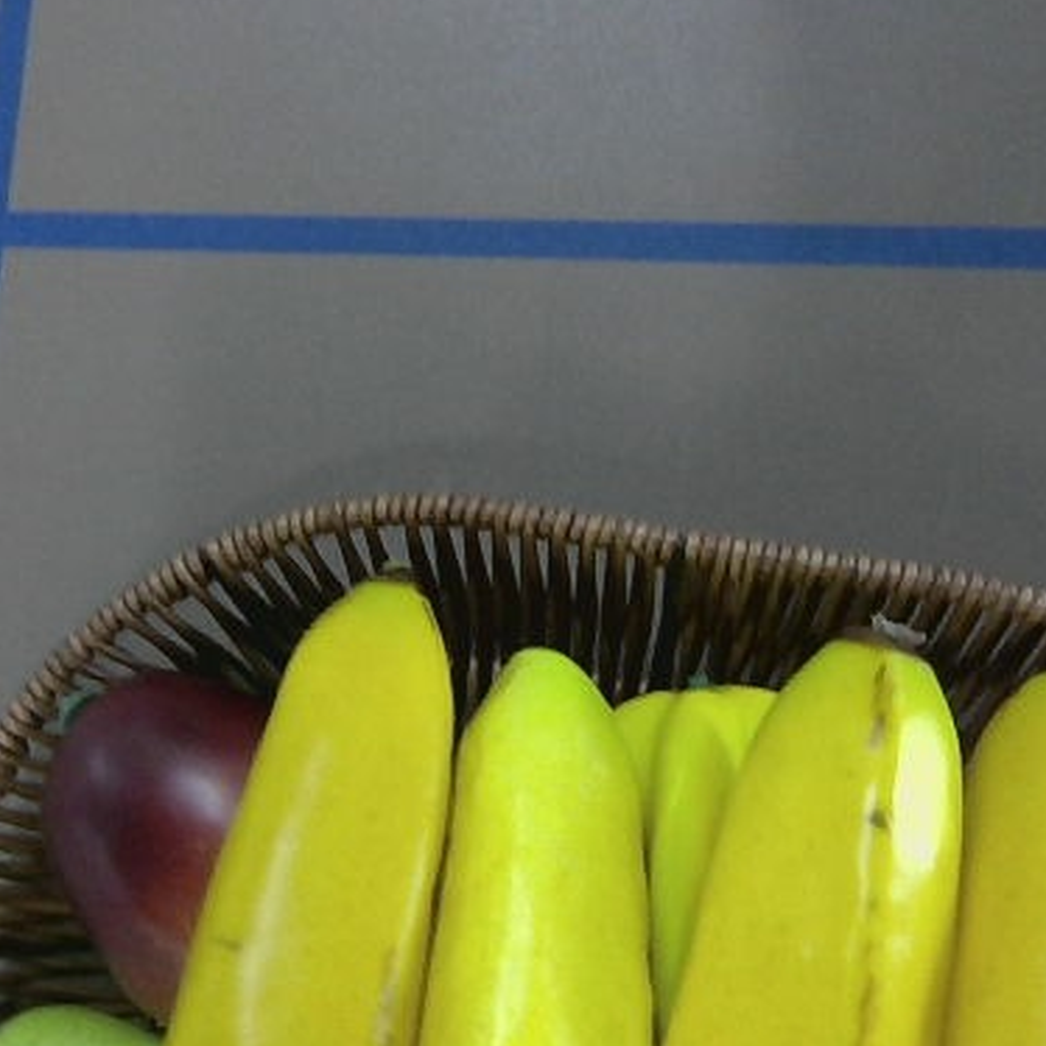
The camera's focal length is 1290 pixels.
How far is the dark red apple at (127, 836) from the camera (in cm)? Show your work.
Real size ~ 5.2 cm
Opposite edges: (93, 941), (181, 672)
Size in pixels = sqrt((181 - 93)**2 + (941 - 672)**2) = 283 px
Distance = focal length * real size / size in pixels = 1290 * 5.2 / 283 = 23.7 cm
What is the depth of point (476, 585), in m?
0.26
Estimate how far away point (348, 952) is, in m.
0.17
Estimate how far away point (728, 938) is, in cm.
17.4
